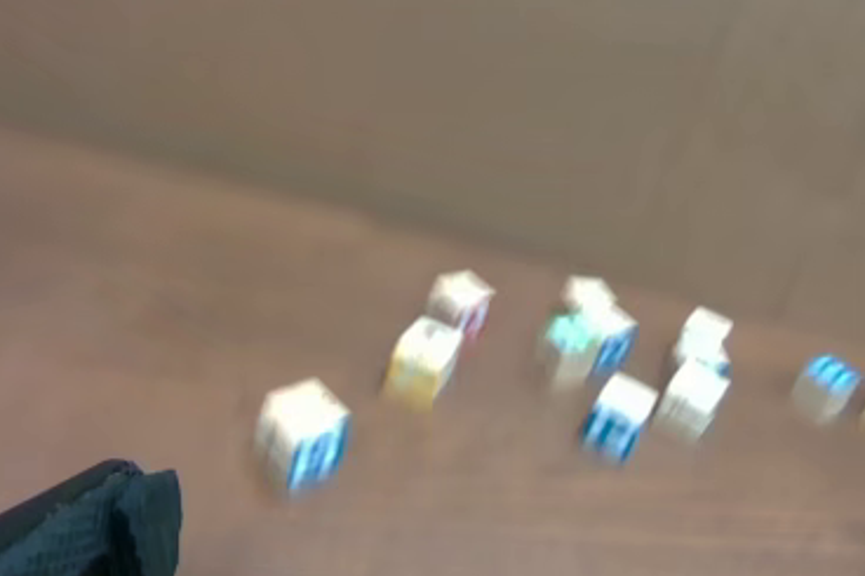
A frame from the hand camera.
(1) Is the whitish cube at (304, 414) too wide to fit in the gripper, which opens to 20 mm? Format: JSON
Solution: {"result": true}
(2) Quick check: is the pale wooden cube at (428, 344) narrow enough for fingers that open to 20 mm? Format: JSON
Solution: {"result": false}
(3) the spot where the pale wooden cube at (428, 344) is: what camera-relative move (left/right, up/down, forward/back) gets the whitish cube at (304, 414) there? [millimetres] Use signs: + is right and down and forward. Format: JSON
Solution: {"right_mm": 48, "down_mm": -22, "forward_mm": 79}
